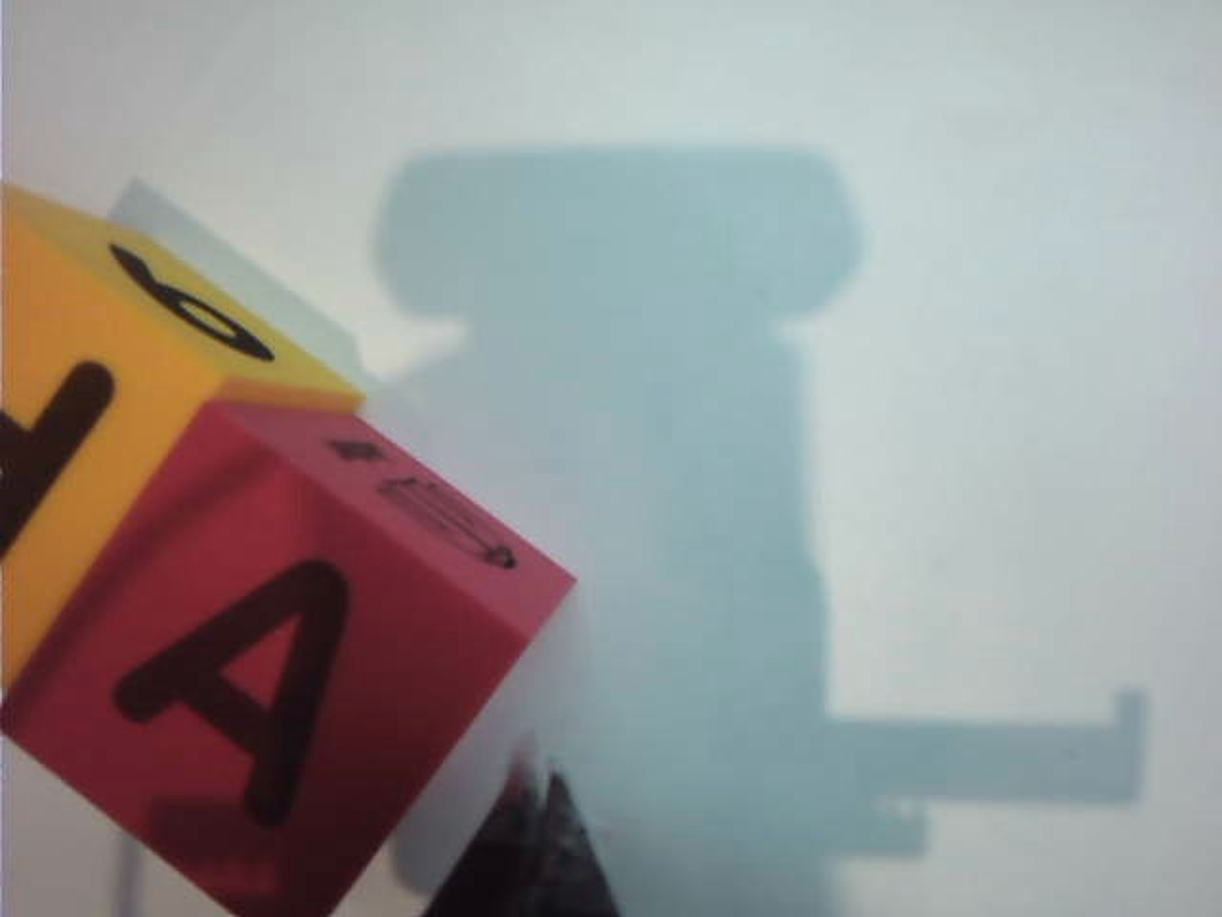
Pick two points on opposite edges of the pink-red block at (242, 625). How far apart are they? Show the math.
Real span: about 4.8 cm
Edge pixels: (117, 533), (434, 767)
Span in pixels = sqrt((434 - 117)^2 + (767 - 533)^2) = 394 px
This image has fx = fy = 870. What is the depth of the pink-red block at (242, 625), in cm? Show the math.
Distance from the camera = focal length * real span / span in pixels = 870 * 4.8 / 394 = 10.6 cm
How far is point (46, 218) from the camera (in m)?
0.119
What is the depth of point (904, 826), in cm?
15.4
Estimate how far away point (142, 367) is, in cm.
10.8
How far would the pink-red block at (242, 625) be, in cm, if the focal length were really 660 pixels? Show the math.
Distance from the camera = focal length * real span / span in pixels = 660 * 4.8 / 394 = 8.0 cm
